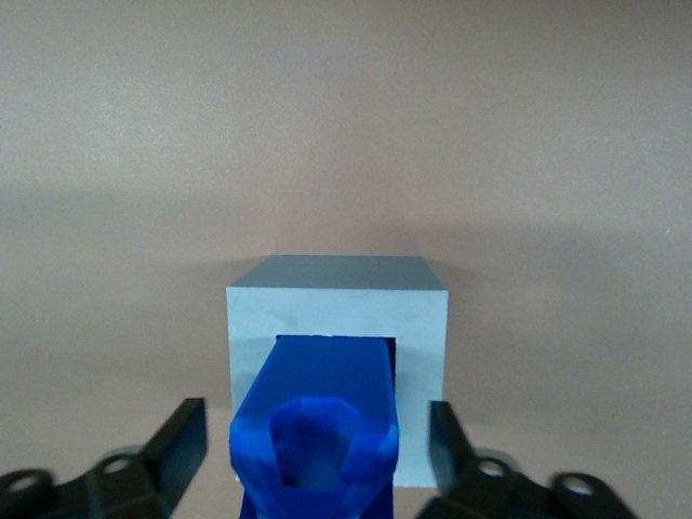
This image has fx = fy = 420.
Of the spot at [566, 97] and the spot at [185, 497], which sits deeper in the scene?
I think the spot at [185, 497].

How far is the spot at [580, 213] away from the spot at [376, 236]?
They're about 0.117 m apart.

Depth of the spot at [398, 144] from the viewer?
Somewhere near 0.233 m.

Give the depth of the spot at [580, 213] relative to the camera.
It's 0.238 m away.

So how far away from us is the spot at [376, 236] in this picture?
Estimated at 0.243 m.

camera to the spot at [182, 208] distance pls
The camera is 0.242 m from the spot at [182, 208].

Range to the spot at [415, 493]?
The spot at [415, 493] sits about 0.271 m away.

